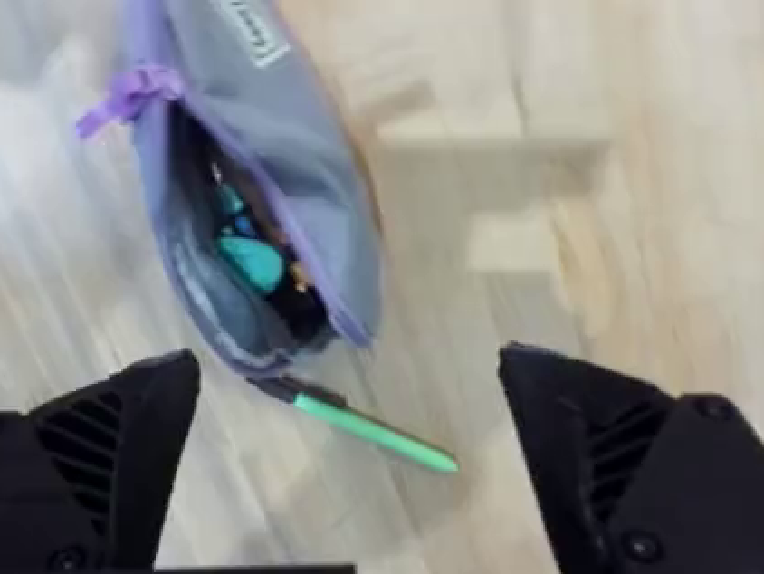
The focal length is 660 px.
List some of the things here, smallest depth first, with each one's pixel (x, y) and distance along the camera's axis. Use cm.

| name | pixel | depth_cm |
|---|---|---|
| gray pencil case | [257, 203] | 35.1 |
| teal object | [230, 201] | 35.4 |
| teal object | [259, 263] | 35.4 |
| green pen | [323, 404] | 41.1 |
| teal object | [402, 444] | 41.8 |

